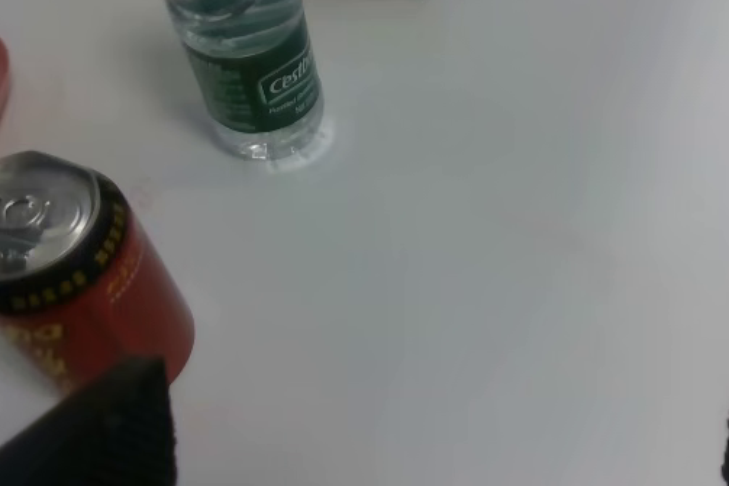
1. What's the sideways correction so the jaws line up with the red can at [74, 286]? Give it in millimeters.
131 mm left, approximately.
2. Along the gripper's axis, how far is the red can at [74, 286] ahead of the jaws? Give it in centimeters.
Around 17.5 cm to go.
